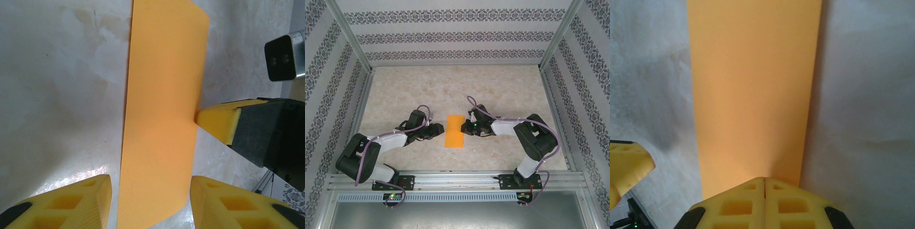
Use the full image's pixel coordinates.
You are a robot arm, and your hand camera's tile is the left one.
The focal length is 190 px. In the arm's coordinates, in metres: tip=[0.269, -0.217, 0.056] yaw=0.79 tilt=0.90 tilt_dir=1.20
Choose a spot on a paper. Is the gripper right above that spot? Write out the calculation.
Paper: pixel (162, 119)
Going straight down, the gripper lands at: (101, 162)
Gap right in the picture: about 0.060 m
Gap up in the picture: about 0.022 m
Picture right, in the arm's axes = (cos(yaw), sin(yaw)) = (cos(0.79), sin(0.79)) = (0.704, 0.710)
Picture up, in the arm's axes = (-sin(yaw), cos(yaw)) = (-0.710, 0.704)
Move = gap right * picture right + gap up * picture up = 0.060 * (0.704, 0.710) + 0.022 * (-0.710, 0.704) = (0.027, 0.058) m
Goal = tip + move = (0.269, -0.217) + (0.027, 0.058) = (0.296, -0.159) m
Length of the move = sqrt(0.027^2 + 0.058^2) = 0.064 m
Lined up (within 0.02 m)? 0.064 >= 0.02, so no
